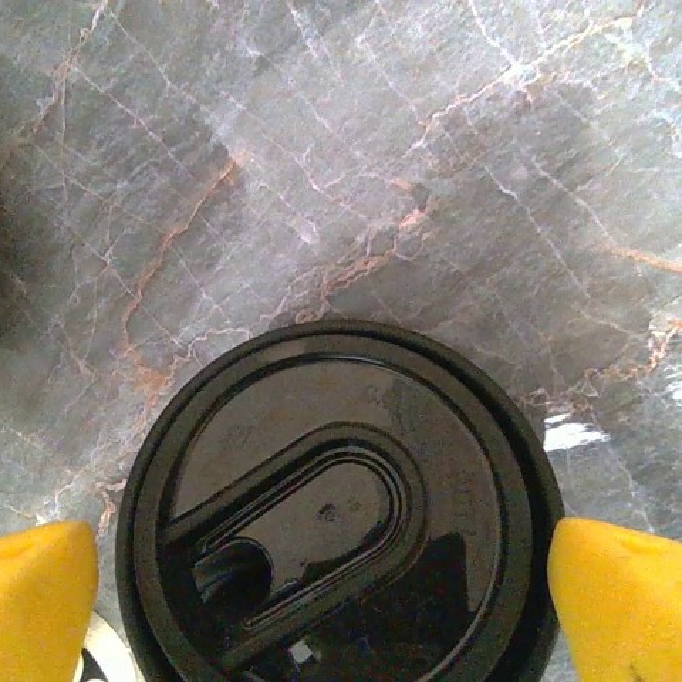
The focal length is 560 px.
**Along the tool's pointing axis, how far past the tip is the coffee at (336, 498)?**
It's 0.4 inches.

